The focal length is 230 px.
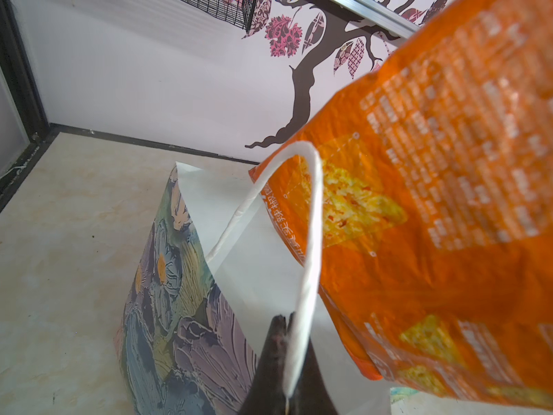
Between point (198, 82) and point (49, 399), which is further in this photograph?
point (198, 82)

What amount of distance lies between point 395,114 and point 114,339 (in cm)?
40.0

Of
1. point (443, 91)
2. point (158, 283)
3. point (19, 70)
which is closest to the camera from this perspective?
point (443, 91)

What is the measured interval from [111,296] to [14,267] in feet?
0.43

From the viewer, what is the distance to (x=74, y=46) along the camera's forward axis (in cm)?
44.7

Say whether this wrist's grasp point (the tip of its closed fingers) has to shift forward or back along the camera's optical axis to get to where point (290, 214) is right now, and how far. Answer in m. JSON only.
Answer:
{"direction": "forward", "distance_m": 0.019}

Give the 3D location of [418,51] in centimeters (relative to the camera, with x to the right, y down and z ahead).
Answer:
(4.0, -4.1, 6.2)

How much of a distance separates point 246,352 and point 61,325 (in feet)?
1.14

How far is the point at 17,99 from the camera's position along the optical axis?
45.8cm

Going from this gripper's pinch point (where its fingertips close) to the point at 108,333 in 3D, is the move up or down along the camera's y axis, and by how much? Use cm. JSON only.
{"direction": "down", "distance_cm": 11.3}

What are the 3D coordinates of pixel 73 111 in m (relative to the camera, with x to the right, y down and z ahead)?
(-0.452, -0.202, 0.524)

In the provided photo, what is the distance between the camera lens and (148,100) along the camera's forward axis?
0.54 meters

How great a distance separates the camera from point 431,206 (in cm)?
7.6

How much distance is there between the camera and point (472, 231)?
7.0 centimetres

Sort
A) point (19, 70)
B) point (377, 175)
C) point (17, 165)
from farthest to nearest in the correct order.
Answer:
point (17, 165) → point (19, 70) → point (377, 175)

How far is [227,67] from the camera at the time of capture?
0.53m

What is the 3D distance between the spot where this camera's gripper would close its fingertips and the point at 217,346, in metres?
0.05

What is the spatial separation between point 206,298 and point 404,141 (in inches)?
4.73

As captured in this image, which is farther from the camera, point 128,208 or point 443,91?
point 128,208

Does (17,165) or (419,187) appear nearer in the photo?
(419,187)

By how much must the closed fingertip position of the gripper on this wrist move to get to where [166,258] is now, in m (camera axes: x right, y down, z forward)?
(-0.081, -0.013, 0.074)

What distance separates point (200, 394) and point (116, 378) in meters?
0.24

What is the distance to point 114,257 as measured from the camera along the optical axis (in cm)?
39.1

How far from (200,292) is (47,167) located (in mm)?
514

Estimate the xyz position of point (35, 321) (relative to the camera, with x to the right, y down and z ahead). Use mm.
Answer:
(-308, 135, 314)

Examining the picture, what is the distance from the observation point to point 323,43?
53.2cm

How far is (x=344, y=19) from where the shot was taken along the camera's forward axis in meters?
0.50
